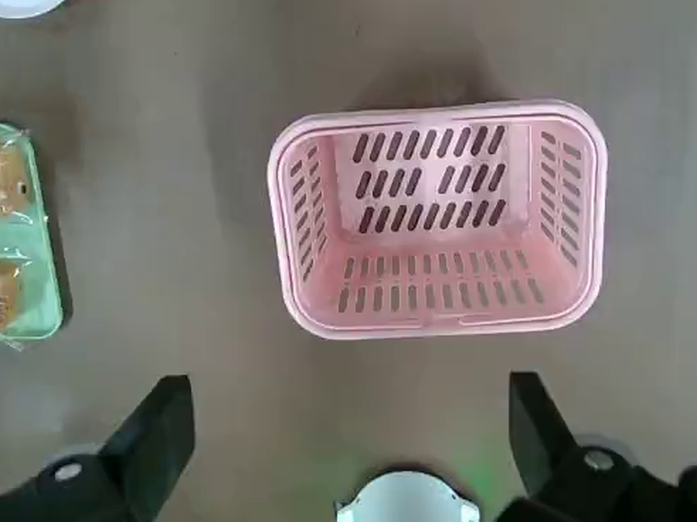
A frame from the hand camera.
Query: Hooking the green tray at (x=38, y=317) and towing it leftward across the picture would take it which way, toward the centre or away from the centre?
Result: away from the centre
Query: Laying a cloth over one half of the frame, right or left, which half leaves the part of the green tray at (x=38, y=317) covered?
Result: left
